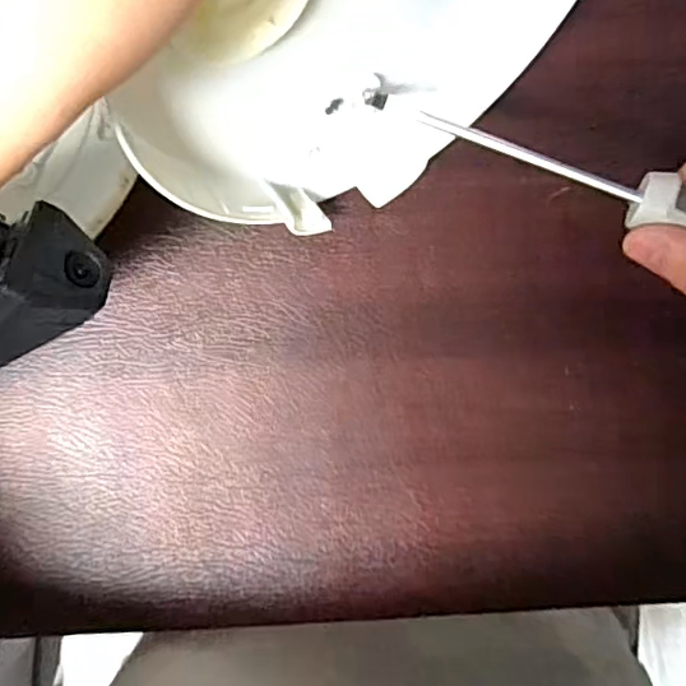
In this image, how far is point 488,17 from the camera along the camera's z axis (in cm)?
28.3

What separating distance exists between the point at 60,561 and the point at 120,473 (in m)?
0.041

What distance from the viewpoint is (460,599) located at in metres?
0.329

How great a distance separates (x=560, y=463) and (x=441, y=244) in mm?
105

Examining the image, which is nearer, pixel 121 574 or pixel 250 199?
pixel 250 199

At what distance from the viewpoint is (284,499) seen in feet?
1.043

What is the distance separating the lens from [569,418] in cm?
32.3

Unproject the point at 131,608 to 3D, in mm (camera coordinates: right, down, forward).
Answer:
(-88, 104, 316)

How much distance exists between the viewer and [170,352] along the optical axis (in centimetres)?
31.0

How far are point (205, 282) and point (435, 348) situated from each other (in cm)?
10.4

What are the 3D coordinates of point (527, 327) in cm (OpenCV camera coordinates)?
(7.9, -1.1, 31.9)

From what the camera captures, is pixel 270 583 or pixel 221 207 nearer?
pixel 221 207

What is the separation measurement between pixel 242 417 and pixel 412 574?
0.096 m

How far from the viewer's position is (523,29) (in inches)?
11.22

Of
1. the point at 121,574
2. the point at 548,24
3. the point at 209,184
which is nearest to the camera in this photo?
the point at 209,184

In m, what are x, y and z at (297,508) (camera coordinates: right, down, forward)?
(-0.020, 0.065, 0.319)

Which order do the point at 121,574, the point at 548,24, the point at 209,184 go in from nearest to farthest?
the point at 209,184
the point at 548,24
the point at 121,574

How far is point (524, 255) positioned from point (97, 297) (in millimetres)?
187

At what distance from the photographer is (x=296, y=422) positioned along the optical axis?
31.7cm

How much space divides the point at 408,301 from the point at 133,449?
13.3cm

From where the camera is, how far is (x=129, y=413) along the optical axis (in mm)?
311

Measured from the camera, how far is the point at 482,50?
0.291 metres
